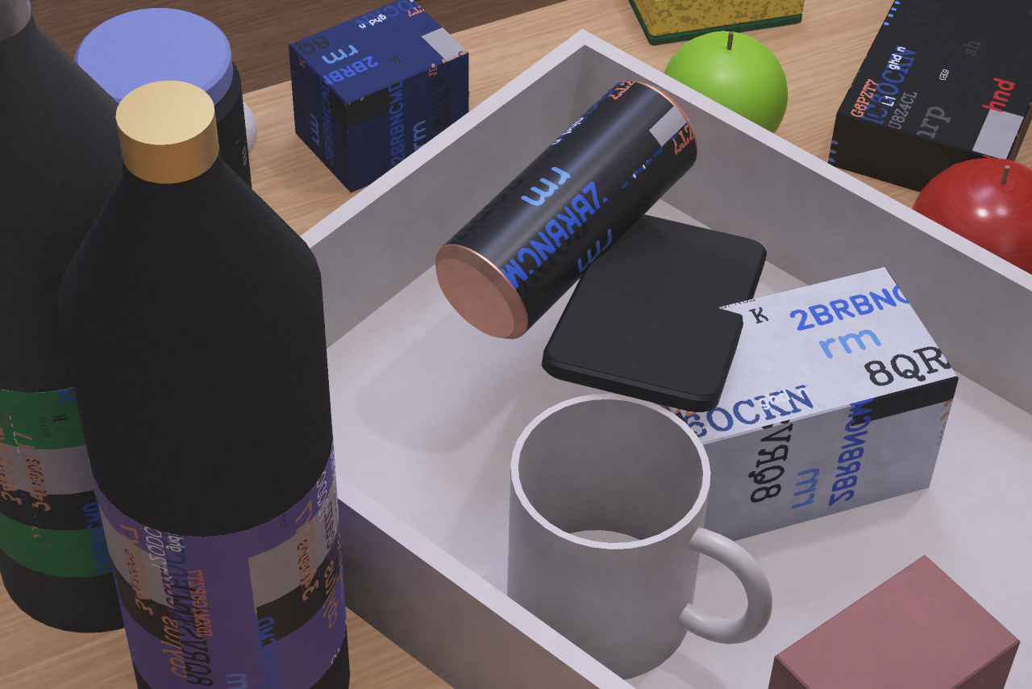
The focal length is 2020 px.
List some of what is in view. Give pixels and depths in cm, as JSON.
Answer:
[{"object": "can", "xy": [566, 209], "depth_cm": 89.5}, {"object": "bottle", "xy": [207, 414], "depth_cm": 65.8}]

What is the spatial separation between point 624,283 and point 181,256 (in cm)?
30.6

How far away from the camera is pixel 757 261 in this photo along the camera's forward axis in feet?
3.063

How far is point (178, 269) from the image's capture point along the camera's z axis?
635 mm

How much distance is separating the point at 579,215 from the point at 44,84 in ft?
0.937

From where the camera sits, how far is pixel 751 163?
985mm

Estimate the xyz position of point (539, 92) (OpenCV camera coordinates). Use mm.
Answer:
(12, -126, 1008)

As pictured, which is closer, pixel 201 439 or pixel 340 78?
pixel 201 439

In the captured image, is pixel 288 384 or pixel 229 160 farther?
pixel 229 160

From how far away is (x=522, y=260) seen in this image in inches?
34.64

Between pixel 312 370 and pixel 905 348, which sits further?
pixel 905 348

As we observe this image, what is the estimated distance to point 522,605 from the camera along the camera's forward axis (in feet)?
2.752

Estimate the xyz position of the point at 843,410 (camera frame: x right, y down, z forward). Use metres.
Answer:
(0.138, 0.028, 0.854)

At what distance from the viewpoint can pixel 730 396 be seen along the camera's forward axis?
2.805 ft

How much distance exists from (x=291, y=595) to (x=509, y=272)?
19.5 cm

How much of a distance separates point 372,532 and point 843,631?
19.1 cm

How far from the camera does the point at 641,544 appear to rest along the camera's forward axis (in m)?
0.781

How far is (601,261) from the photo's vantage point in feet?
2.997
